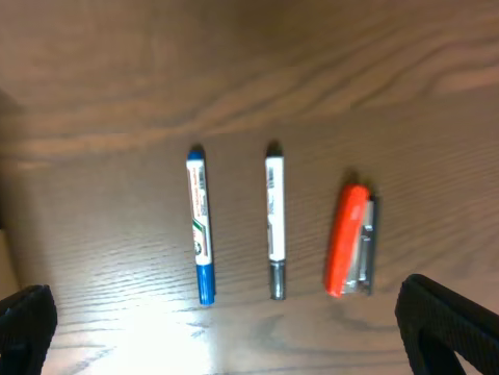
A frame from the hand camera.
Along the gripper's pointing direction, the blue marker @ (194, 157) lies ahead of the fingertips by 21.3 cm.
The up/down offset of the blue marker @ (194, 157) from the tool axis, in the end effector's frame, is 3.1 cm down.
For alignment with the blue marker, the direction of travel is left.
